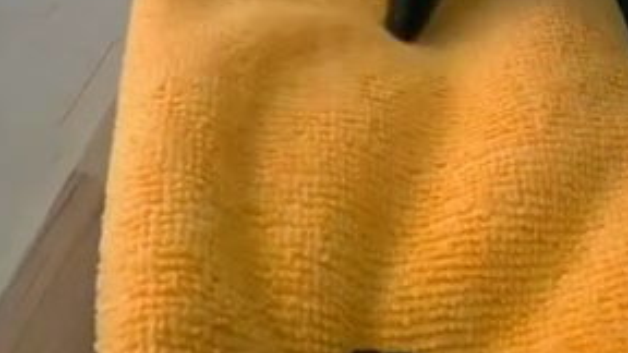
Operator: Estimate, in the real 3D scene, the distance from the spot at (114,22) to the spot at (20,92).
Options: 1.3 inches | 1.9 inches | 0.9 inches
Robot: 1.3 inches
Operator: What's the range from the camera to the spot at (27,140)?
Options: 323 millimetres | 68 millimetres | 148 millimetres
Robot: 148 millimetres
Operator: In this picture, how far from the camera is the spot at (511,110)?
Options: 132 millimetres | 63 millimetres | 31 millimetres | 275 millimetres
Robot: 132 millimetres
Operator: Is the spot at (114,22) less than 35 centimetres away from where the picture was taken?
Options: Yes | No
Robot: Yes
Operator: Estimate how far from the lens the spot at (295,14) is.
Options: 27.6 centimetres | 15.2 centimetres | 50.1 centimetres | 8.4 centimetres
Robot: 15.2 centimetres
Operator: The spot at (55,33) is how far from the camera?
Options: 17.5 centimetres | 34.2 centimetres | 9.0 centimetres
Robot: 17.5 centimetres
